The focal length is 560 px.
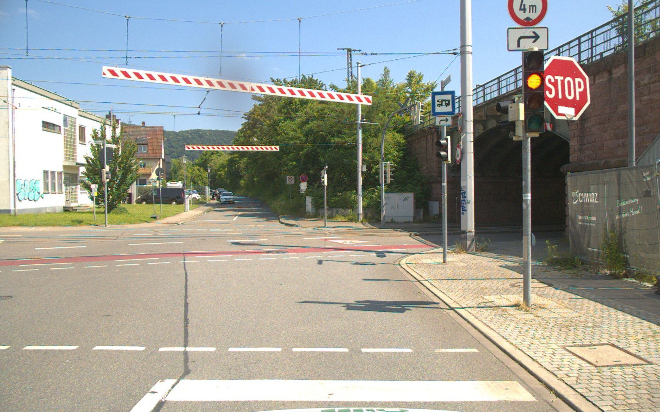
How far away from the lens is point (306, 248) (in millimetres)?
17517

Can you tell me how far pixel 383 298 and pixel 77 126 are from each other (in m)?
41.9

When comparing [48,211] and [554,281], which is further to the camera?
[48,211]

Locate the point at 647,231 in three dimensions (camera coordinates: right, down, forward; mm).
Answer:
(5403, 479, 9616)

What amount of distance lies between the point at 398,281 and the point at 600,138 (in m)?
10.6

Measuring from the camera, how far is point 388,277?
38.0ft

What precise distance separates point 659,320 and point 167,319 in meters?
6.13

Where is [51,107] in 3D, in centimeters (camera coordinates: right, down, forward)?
(-2040, -648, 3982)

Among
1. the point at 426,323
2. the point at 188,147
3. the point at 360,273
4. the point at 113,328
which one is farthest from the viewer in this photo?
the point at 188,147

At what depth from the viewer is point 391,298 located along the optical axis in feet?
30.0

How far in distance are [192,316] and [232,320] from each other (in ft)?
2.23

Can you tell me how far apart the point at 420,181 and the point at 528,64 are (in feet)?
97.2

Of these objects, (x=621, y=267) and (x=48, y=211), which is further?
(x=48, y=211)

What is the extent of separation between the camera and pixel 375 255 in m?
16.1

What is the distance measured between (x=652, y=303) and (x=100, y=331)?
24.0 feet

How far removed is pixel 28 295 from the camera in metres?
8.96

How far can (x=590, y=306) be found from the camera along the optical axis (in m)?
7.82

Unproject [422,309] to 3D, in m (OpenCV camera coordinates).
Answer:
(1.27, 1.48, 8.07)

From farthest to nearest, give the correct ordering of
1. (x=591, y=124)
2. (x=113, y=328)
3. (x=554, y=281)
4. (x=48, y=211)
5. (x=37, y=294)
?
(x=48, y=211) → (x=591, y=124) → (x=554, y=281) → (x=37, y=294) → (x=113, y=328)

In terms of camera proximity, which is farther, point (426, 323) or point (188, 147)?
point (188, 147)

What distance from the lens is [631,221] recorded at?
10.0 meters

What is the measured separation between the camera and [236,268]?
41.0 ft

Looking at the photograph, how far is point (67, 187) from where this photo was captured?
42505 millimetres
